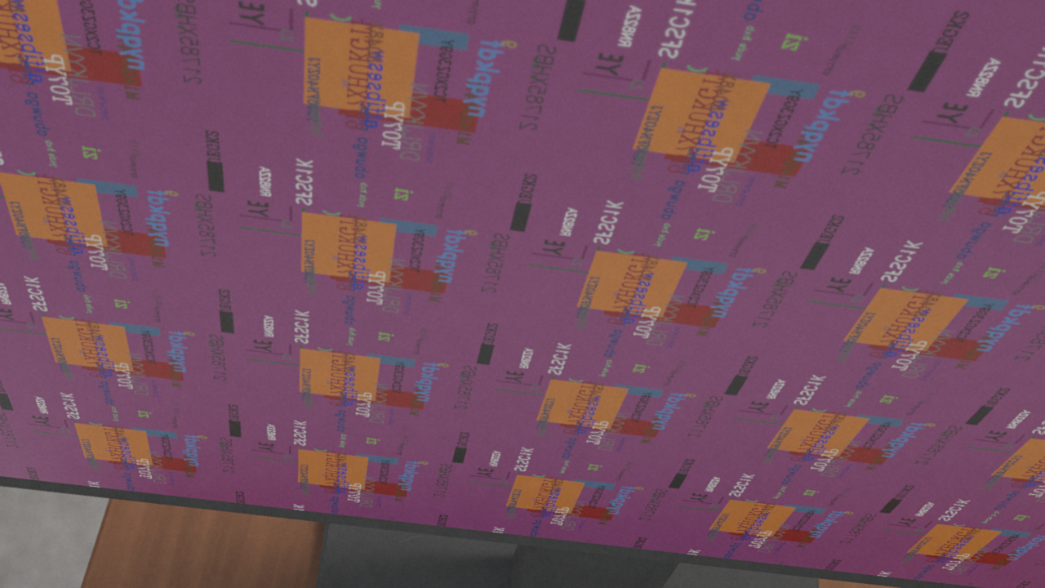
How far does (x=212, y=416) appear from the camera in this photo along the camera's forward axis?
17.48 inches

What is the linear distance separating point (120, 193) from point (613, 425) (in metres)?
0.163

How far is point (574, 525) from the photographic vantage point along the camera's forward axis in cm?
50.2

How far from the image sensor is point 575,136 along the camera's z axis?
0.308m

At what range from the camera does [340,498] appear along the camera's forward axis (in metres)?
0.495

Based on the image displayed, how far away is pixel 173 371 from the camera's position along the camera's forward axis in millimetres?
418

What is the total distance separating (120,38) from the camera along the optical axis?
290 mm

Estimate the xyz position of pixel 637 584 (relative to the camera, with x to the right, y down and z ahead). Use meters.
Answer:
(0.046, 0.115, 0.580)

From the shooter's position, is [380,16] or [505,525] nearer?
[380,16]

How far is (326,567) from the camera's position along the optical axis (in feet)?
2.033

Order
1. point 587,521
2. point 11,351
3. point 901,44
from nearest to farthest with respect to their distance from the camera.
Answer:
point 901,44 < point 11,351 < point 587,521

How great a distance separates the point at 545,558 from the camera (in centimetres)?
56.1

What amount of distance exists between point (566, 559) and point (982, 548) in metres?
0.155

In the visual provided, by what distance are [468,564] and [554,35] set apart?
1.271ft

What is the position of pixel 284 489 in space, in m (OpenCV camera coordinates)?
(-0.080, 0.066, 0.491)

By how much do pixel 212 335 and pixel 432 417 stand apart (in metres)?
0.073

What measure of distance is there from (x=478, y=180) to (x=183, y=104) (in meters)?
0.066

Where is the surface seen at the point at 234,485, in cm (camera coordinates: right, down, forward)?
(-9.7, 6.4, 49.1)

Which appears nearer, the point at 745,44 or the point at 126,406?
the point at 745,44

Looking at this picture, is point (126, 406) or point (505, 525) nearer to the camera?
point (126, 406)

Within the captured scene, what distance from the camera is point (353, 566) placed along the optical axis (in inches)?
24.47

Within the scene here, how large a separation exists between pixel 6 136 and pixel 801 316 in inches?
7.63

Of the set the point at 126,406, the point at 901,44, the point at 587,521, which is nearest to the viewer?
the point at 901,44
